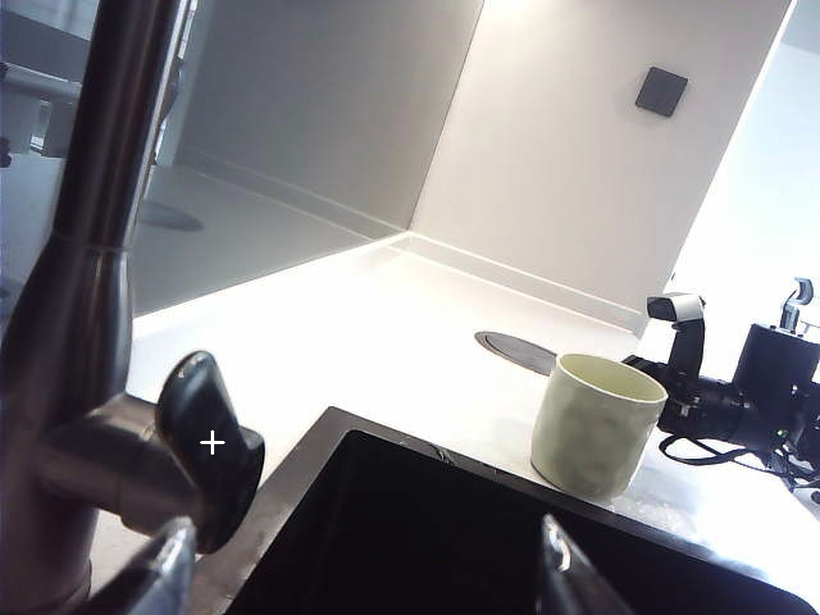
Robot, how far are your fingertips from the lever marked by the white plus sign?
75 millimeters

